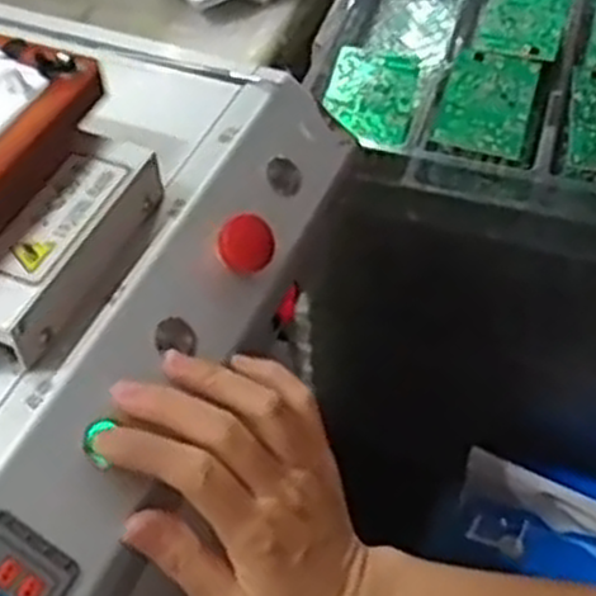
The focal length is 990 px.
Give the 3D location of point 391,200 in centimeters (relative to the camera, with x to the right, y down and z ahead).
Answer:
(6.3, -6.6, 66.3)

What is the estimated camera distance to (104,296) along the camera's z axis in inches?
18.20

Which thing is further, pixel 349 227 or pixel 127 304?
pixel 349 227

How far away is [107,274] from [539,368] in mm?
387

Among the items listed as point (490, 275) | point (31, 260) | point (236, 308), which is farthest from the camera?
point (490, 275)

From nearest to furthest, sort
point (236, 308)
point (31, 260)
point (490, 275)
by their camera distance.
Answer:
1. point (31, 260)
2. point (236, 308)
3. point (490, 275)

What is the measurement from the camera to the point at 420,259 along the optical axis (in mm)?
694

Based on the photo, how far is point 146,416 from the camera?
441 millimetres

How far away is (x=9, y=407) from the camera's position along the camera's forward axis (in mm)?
430

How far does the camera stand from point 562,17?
0.708m

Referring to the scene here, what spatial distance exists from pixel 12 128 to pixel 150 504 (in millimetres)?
181

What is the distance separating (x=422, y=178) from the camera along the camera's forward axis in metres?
0.643

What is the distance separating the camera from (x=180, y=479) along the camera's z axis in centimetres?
42.5

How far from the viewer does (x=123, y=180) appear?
0.477 metres

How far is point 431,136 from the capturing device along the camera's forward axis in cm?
64.8

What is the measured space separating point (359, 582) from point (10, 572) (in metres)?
0.161

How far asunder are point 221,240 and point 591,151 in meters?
0.274

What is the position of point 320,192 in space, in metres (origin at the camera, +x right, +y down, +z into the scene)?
(0.013, -0.060, 0.554)

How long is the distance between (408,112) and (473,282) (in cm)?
12.8

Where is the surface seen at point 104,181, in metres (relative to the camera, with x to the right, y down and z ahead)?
(-0.093, -0.056, 0.472)

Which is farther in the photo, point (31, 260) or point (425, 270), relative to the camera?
point (425, 270)

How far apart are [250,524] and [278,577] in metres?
0.029
